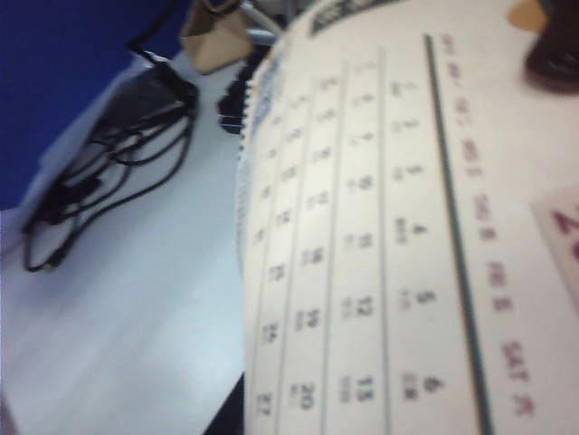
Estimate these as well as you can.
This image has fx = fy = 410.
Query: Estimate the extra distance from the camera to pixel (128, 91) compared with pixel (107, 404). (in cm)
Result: 20.1 centimeters
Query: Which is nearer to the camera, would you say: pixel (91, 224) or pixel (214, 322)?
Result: Pixel (214, 322)
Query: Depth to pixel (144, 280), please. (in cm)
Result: 34.9 centimeters
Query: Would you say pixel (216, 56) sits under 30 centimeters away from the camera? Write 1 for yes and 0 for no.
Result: 0
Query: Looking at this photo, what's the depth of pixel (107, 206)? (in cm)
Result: 44.3 centimeters
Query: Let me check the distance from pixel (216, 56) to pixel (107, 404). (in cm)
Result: 40.5 centimeters
